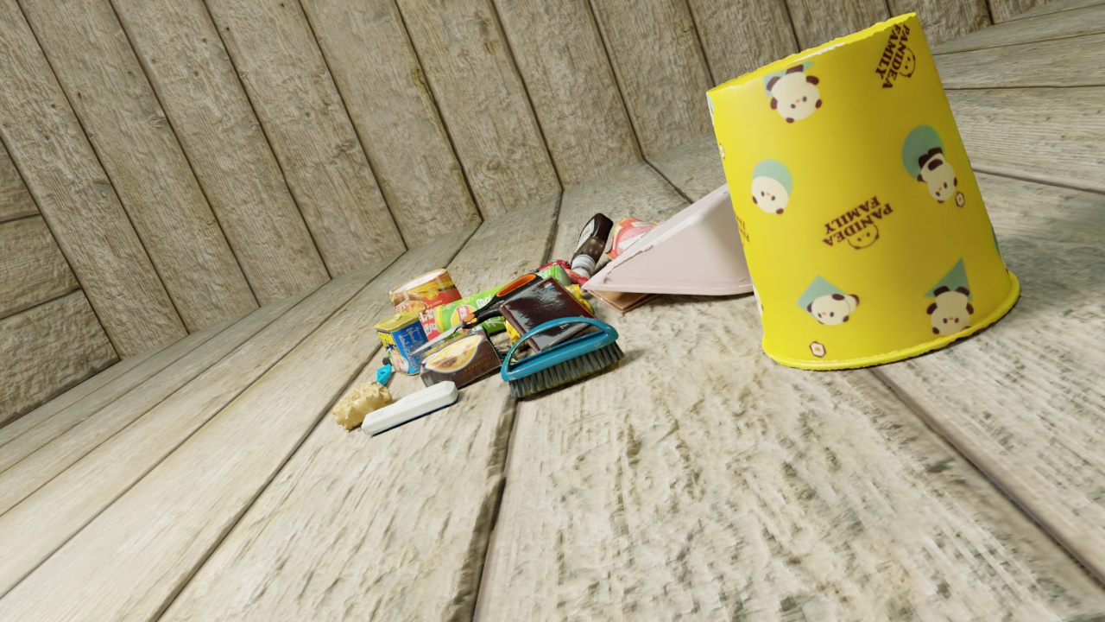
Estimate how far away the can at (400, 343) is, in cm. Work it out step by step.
Opposite edges: (393, 315), (418, 372)
True size parallel to the image plane ≈ 9.9 cm
Size in the image = √((418 − 393)² + (372 − 315)²) = 62 px
Focal length ≈ 790 px
Distance from the camera = focal length × true size ÷ size in the image = 790 × 9.9 ÷ 62 = 126.1 cm
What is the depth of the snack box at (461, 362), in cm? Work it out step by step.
Opposite edges: (422, 382), (493, 345)
True size parallel to the image plane ≈ 11.1 cm
Size in the image = √((493 − 422)² + (382 − 345)²) = 80 px
Distance from the camera = focal length × true size ÷ size in the image = 790 × 11.1 ÷ 80 = 109.6 cm
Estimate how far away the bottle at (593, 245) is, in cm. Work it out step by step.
Opposite edges: (602, 213), (579, 276)
True size parallel to the image plane ≈ 11.6 cm
Size in the image = √((602 − 579)² + (276 − 213)²) = 67 px
Distance from the camera = focal length × true size ÷ size in the image = 790 × 11.6 ÷ 67 = 136.8 cm
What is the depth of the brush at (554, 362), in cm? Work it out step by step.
Opposite edges: (500, 372), (616, 331)
True size parallel to the image plane ≈ 14.2 cm
Size in the image = √((616 − 500)² + (372 − 331)²) = 123 px
Distance from the camera = focal length × true size ÷ size in the image = 790 × 14.2 ÷ 123 = 91.2 cm
